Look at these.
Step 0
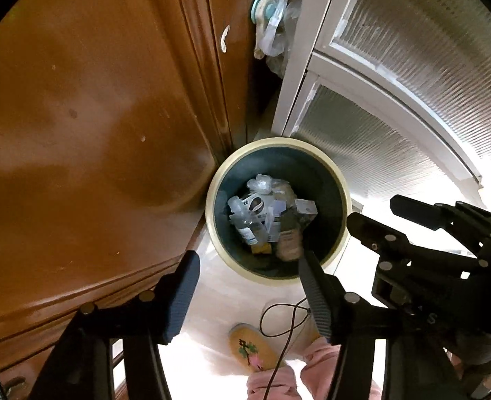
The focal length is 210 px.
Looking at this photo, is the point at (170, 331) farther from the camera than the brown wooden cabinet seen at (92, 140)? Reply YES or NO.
NO

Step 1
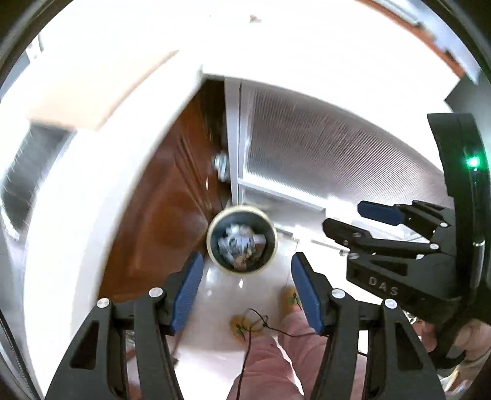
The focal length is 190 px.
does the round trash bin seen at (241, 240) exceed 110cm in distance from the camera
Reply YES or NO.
NO

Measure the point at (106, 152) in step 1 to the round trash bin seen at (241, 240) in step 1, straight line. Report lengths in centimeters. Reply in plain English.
Measured point to point, the point at (106, 152) in step 1 and the round trash bin seen at (241, 240) in step 1 are 65.5cm apart.

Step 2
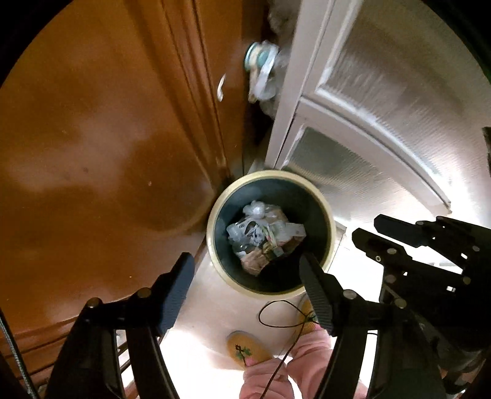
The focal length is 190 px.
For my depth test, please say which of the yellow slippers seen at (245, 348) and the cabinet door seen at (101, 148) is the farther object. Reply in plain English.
Comparing the cabinet door seen at (101, 148) and the yellow slippers seen at (245, 348), the more distant object is the yellow slippers.

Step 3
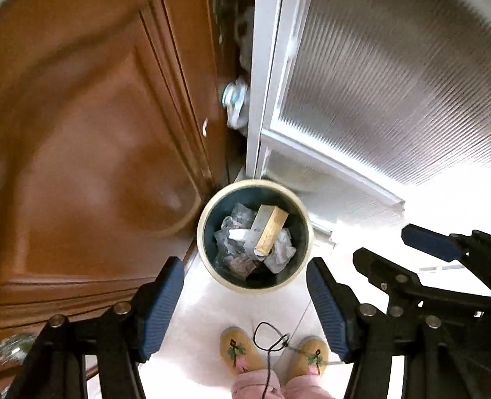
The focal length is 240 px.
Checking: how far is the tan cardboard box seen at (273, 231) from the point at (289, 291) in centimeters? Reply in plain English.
The vector from the tan cardboard box seen at (273, 231) to the point at (289, 291) has a length of 24.2cm.

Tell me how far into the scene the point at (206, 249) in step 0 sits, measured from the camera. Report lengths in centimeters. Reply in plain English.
Looking through the camera, the point at (206, 249) in step 0 is about 52.7cm away.

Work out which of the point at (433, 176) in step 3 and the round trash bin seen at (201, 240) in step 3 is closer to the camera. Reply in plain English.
Looking at the point at (433, 176) in step 3 and the round trash bin seen at (201, 240) in step 3, what sits nearer the lens is the point at (433, 176) in step 3.

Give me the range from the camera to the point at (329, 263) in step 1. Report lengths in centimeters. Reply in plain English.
From where the picture was taken, the point at (329, 263) in step 1 is about 81.2cm away.

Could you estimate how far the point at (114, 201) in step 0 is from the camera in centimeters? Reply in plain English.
By my estimate, the point at (114, 201) in step 0 is 13.4cm from the camera.

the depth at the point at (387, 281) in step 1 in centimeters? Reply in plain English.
The point at (387, 281) in step 1 lies at roughly 7.9cm from the camera.

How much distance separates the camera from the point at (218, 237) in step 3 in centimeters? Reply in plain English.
The point at (218, 237) in step 3 lies at roughly 56.5cm from the camera.

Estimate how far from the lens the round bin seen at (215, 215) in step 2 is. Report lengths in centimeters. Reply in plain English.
The round bin seen at (215, 215) in step 2 has a depth from the camera of 32.5cm.

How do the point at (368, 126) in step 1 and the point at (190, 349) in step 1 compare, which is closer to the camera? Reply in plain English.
Between the point at (368, 126) in step 1 and the point at (190, 349) in step 1, the lens is nearest to the point at (368, 126) in step 1.

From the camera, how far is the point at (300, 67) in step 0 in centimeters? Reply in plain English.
The distance between the camera and the point at (300, 67) in step 0 comes out to 18.2cm.

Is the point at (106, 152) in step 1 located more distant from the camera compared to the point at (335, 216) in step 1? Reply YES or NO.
NO

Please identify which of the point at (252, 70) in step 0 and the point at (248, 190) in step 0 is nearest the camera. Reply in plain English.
Between the point at (252, 70) in step 0 and the point at (248, 190) in step 0, the one closer to the camera is the point at (252, 70) in step 0.

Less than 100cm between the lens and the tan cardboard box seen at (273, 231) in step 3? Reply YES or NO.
YES

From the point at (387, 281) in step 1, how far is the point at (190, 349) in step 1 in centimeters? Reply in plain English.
From the point at (387, 281) in step 1 to the point at (190, 349) in step 1 it is 88.9cm.

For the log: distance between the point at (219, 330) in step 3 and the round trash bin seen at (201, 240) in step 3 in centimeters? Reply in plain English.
The real-world distance between the point at (219, 330) in step 3 and the round trash bin seen at (201, 240) in step 3 is approximately 33.5cm.

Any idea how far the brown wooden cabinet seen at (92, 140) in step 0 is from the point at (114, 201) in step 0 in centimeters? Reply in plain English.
As the crow flies, the brown wooden cabinet seen at (92, 140) in step 0 to the point at (114, 201) in step 0 is 5.8cm.

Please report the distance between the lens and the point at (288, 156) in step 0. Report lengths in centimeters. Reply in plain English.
Seen from the camera, the point at (288, 156) in step 0 lies at a depth of 37.2cm.

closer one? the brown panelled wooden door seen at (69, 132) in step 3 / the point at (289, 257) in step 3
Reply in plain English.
Of the brown panelled wooden door seen at (69, 132) in step 3 and the point at (289, 257) in step 3, the camera is closer to the brown panelled wooden door seen at (69, 132) in step 3.

